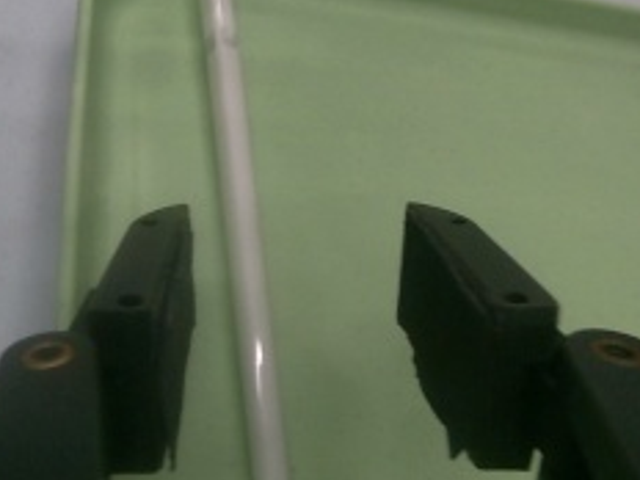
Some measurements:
- How far from the camera would you say the spot at pixel x=227, y=219 is (cm)? No need to be exact.
- 13 centimeters
- Which one is more distant from the lens: the thin white stick seen at x=244, y=216 or the spot at pixel x=100, y=329?
- the thin white stick seen at x=244, y=216
- Depth of the spot at pixel x=511, y=175 from the viewer (cm)? No need to be exact.
- 17 centimeters
- What's farther from the viewpoint: the spot at pixel x=597, y=42 or the spot at pixel x=362, y=285?
- the spot at pixel x=597, y=42
- does the camera sit more than 30 centimeters from the spot at pixel x=200, y=73
- no
- What's the distance to the spot at pixel x=285, y=310 from the camera position (cm)? No need to be exact.
- 13 centimeters
